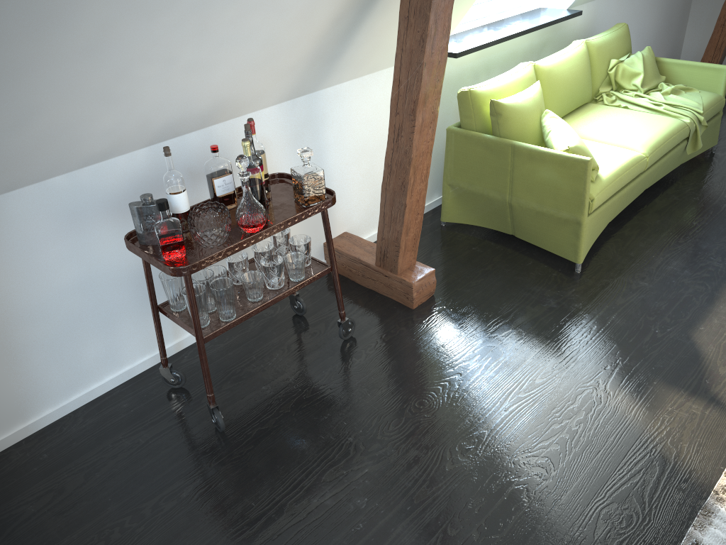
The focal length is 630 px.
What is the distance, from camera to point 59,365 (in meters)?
2.47

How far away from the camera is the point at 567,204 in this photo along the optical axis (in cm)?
315

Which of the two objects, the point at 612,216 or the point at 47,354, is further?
the point at 612,216

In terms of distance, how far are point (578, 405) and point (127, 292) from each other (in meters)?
1.86

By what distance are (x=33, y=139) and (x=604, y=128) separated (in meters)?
3.08

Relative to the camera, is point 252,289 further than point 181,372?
No

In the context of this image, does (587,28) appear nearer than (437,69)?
No

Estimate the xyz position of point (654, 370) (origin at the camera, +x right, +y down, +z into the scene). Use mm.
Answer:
(1205, 404, 2602)

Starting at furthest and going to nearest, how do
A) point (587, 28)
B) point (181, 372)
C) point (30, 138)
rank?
point (587, 28), point (181, 372), point (30, 138)

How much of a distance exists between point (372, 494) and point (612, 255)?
1.99 metres

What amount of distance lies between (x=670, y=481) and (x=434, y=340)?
109 centimetres

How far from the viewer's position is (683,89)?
426 centimetres

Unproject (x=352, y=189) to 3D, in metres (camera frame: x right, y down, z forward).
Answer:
(-0.06, -0.44, 3.38)

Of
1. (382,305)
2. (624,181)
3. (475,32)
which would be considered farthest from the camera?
(475,32)

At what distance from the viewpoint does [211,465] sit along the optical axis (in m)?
2.30

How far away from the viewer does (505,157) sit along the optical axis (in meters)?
3.28

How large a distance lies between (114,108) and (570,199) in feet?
7.01

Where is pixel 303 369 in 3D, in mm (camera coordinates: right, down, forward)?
(-256, 419, 2722)

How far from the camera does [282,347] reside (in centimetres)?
286

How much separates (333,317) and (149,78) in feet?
4.62

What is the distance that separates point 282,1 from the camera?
7.08 feet

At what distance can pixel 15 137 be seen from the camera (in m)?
1.90

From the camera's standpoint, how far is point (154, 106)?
223 centimetres
